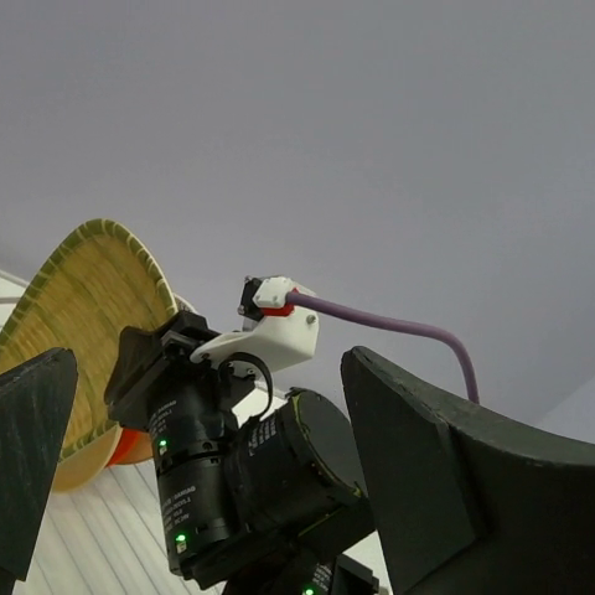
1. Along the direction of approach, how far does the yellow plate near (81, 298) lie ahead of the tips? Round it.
19cm
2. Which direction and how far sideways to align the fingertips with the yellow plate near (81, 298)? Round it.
left 12cm
